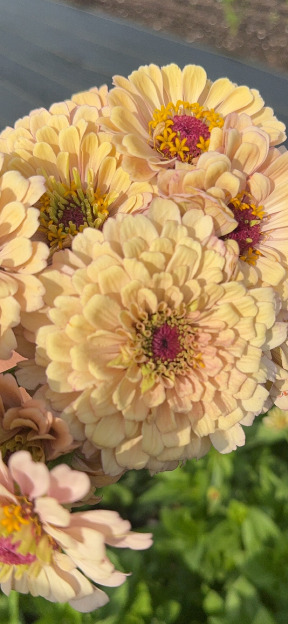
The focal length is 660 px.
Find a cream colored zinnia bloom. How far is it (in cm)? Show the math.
Pixel: (154, 339)
Endpoints: (136, 216), (173, 466)
Apparent span = sqrt((173 - 136)^2 + (466 - 216)^2) = 253 px
Actual span ≈ 8.9 cm
Depth = focal length * actual span / apparent span = 660 * 8.9 / 253 = 23.2 cm
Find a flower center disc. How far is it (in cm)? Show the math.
Pixel: (183, 129)
Endpoints: (153, 138), (223, 119)
Apparent span = sqrt((223 - 153)^2 + (138 - 119)^2) = 73 px
Actual span ≈ 2.9 cm
Depth = focal length * actual span / apparent span = 660 * 2.9 / 73 = 26.2 cm
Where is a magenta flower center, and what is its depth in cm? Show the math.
Pixel: (247, 226)
Endpoints: (244, 196), (251, 262)
Apparent span = sqrt((251 - 244)^2 + (262 - 196)^2) = 66 px
Actual span ≈ 2.6 cm
Depth = focal length * actual span / apparent span = 660 * 2.6 / 66 = 26.0 cm
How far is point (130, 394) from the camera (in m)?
0.231
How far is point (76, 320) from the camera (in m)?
0.221
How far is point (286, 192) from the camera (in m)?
0.255
